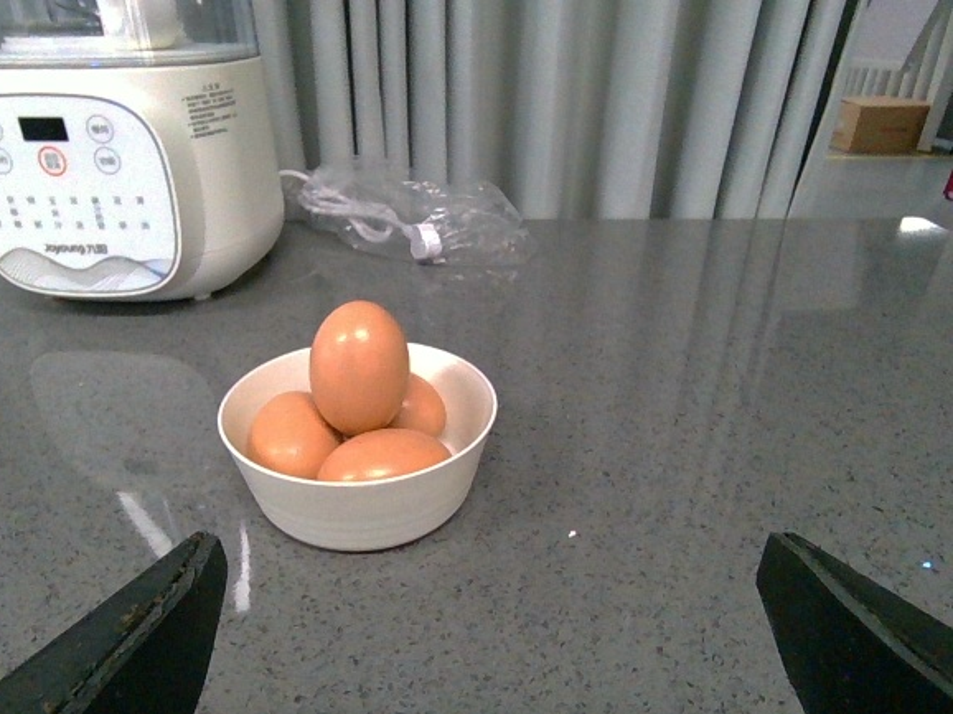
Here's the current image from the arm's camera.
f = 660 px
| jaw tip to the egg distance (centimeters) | 16.8 |
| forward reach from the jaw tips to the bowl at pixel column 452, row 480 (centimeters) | 13.2 |
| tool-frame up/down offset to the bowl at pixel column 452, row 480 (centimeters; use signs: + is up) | -8.5 |
